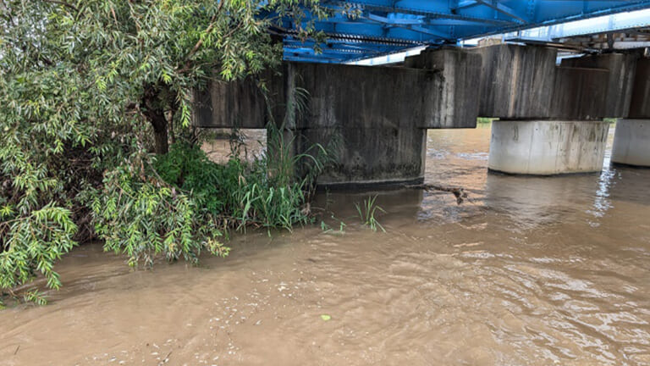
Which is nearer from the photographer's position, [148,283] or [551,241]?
[148,283]

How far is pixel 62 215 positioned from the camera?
3795 mm

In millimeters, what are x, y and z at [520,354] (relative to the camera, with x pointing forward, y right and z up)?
(3387, 1586, -1387)

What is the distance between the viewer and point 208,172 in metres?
6.17

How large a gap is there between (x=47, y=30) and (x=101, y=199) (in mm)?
1858

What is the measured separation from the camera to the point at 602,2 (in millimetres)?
7930

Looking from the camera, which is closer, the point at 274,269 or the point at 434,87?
the point at 274,269

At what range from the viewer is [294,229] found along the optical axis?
21.2 feet

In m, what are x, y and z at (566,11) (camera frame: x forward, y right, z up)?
(8.46, 4.89, 3.47)

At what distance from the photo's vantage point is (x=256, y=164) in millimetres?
6664

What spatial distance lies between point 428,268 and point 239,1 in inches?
143

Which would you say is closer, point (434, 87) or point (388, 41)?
point (434, 87)

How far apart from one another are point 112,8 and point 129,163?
1.56 metres

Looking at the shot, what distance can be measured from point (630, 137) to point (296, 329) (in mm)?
14568

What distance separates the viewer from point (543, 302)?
14.0 feet

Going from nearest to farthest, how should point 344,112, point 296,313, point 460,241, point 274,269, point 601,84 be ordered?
1. point 296,313
2. point 274,269
3. point 460,241
4. point 344,112
5. point 601,84

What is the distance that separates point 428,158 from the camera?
14.8m

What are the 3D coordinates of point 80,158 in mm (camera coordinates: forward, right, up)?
(5102, -2977, 294)

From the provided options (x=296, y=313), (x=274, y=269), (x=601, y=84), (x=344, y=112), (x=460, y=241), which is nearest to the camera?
(x=296, y=313)

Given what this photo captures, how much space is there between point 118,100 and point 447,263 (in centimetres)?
415

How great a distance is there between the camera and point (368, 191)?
368 inches

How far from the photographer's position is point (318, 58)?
18000 millimetres

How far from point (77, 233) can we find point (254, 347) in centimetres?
345
